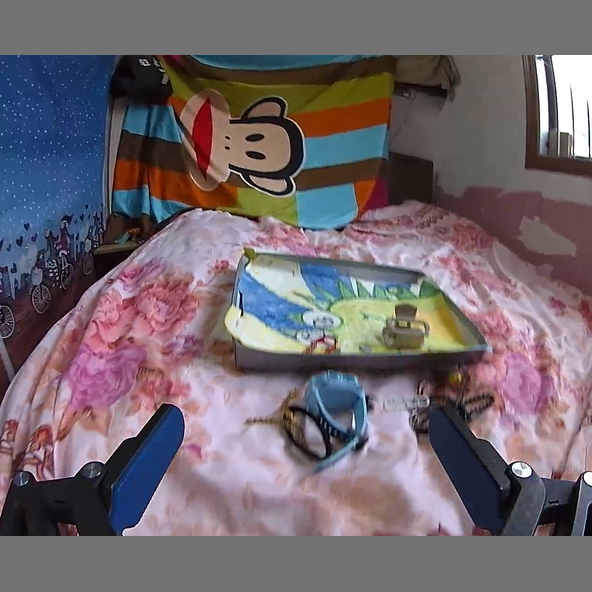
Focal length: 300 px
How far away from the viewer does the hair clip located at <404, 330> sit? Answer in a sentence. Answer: The camera depth at the hair clip located at <404, 330> is 36.1 cm.
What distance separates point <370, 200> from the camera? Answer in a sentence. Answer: In this image, the depth of point <370, 200> is roughly 142.7 cm.
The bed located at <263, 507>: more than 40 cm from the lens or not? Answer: No.
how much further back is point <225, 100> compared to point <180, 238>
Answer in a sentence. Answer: The depth offset of point <225, 100> relative to point <180, 238> is 73.7 cm.
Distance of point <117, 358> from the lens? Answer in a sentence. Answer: The camera is separated from point <117, 358> by 29.3 cm.
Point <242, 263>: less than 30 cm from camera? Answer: No.
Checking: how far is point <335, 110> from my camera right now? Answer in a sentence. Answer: Relative to the camera, point <335, 110> sits at a depth of 147.5 cm.
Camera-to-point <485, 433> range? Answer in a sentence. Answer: Looking through the camera, point <485, 433> is about 22.0 cm away.
